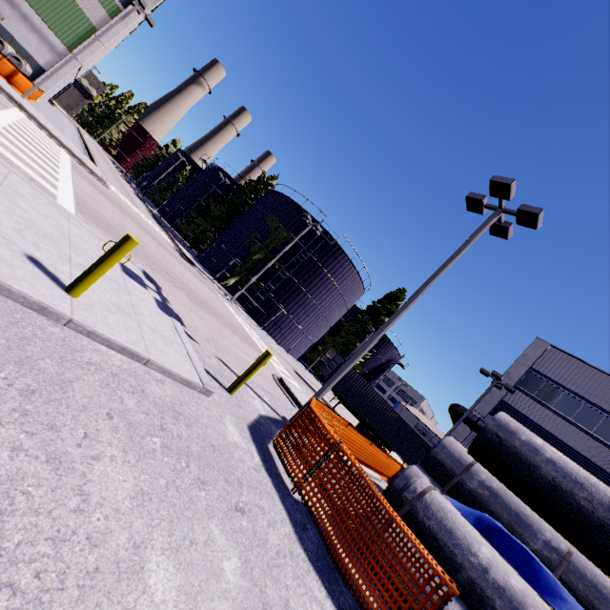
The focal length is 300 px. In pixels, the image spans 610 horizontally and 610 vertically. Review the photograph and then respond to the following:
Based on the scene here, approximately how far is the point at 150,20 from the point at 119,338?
87.9 ft

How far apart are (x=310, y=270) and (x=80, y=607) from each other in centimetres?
3135

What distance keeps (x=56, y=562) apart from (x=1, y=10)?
3805 centimetres

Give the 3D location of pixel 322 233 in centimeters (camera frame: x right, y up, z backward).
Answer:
(177, 713, -3064)

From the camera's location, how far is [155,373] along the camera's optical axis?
4.96 metres

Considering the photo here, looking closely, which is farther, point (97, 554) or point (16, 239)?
point (16, 239)

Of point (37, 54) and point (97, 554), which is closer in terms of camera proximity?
point (97, 554)

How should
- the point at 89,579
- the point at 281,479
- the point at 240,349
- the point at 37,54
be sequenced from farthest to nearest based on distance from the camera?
the point at 37,54
the point at 240,349
the point at 281,479
the point at 89,579

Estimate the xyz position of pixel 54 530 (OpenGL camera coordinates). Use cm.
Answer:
(-167, -150, -203)

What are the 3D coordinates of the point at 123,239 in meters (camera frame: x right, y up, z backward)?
(-2.64, 0.95, -4.43)

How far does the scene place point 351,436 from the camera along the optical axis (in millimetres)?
11281

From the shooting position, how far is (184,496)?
129 inches

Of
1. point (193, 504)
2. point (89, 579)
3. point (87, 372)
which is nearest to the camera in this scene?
point (89, 579)

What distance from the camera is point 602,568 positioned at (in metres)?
4.34

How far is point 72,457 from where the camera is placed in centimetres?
256

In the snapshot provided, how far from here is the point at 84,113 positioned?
3120 inches

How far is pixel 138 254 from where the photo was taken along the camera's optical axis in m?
11.8

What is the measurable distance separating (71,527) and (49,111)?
45311 mm

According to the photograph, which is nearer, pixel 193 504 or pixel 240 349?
pixel 193 504

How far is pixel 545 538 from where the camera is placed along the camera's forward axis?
30.4ft

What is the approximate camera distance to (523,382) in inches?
881

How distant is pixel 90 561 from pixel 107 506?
45 centimetres

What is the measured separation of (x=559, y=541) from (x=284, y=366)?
16.3m
